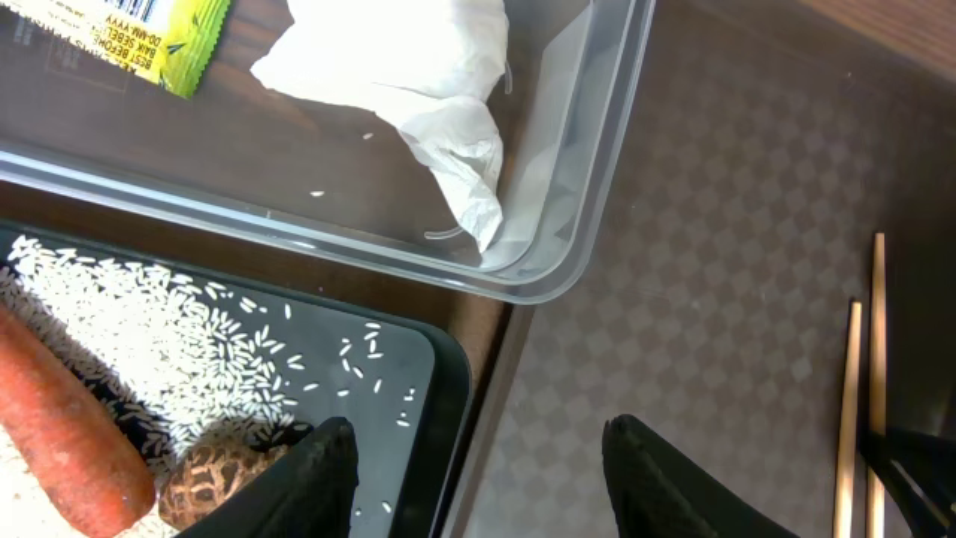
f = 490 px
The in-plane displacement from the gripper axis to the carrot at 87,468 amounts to 145 millimetres left and 72 millimetres down.
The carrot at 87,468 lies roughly 171 millimetres from the fingertips.
